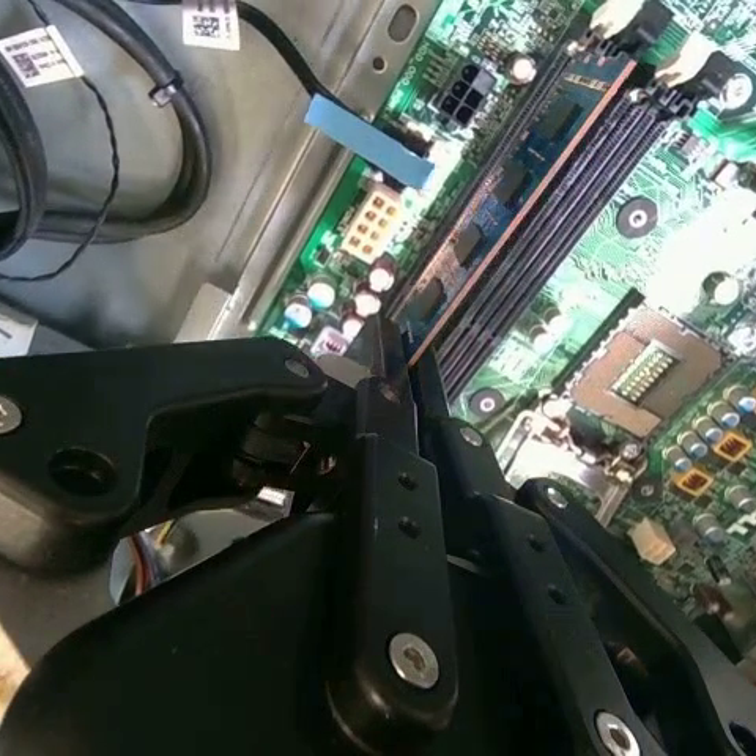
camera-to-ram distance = 16 centimetres
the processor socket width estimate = 4 centimetres
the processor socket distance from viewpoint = 21 centimetres
